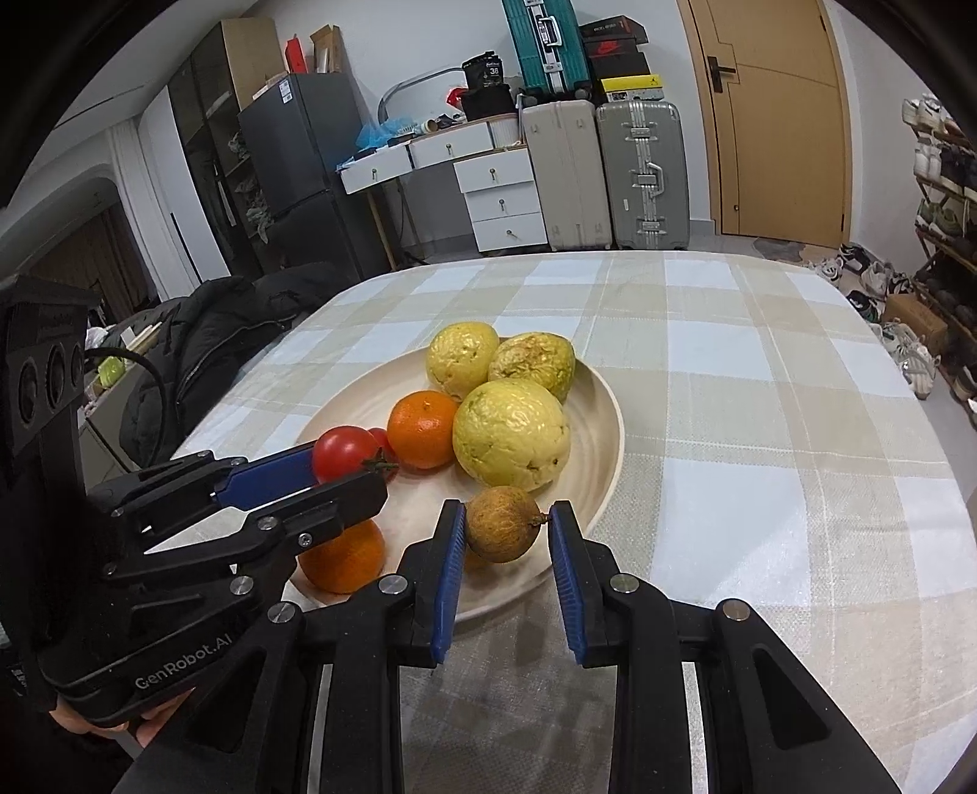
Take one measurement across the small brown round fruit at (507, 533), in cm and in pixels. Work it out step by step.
True size ≈ 2.6 cm
Edge pixels: (480, 493), (523, 555)
Apparent size = √((523 − 480)² + (555 − 493)²) = 75 px
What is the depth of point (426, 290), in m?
0.455
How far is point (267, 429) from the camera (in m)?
0.303
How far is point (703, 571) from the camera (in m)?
0.138
